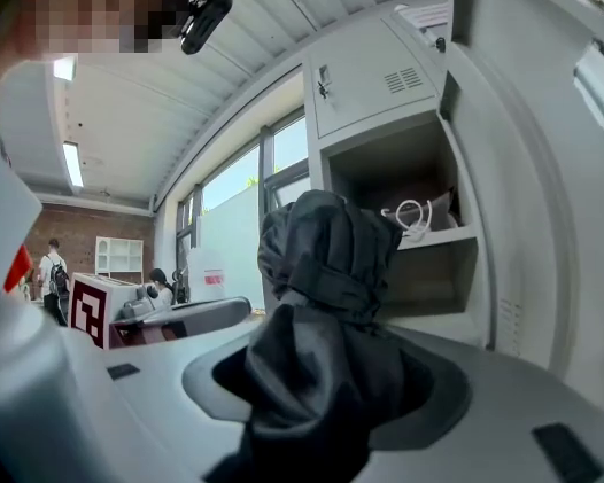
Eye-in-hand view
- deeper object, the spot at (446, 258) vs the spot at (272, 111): the spot at (272, 111)
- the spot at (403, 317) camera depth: 42.6 cm
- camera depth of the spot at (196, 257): 112.3 cm
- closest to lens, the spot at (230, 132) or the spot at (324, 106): the spot at (324, 106)
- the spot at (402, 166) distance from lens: 42.1 cm
